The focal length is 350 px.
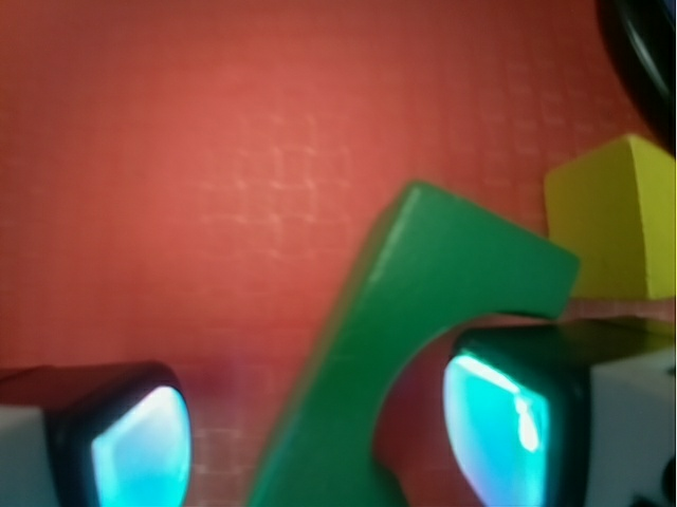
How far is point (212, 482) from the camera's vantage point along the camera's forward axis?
0.242 feet

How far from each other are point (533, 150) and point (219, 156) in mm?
73

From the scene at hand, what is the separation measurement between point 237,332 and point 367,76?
0.217ft

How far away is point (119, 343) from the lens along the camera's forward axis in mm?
74

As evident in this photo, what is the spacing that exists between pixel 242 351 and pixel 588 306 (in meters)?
0.078

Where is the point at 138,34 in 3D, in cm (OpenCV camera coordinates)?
(-4.7, -5.7, 8.3)

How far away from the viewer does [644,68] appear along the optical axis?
0.075 meters

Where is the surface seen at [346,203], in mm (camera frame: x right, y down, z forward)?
(6, -12, 78)

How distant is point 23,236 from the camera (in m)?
0.077

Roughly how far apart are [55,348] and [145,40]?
0.077 meters

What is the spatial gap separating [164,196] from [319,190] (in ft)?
0.115

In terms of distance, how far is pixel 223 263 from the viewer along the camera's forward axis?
0.076m

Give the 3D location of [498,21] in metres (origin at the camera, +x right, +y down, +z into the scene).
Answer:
(0.045, -0.061, 0.084)

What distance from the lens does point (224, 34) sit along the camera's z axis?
0.273ft

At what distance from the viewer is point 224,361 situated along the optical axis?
74 millimetres

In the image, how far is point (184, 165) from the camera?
7.9 cm

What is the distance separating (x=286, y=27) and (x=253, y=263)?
0.059 metres

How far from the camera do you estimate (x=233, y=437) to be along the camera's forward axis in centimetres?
7.4
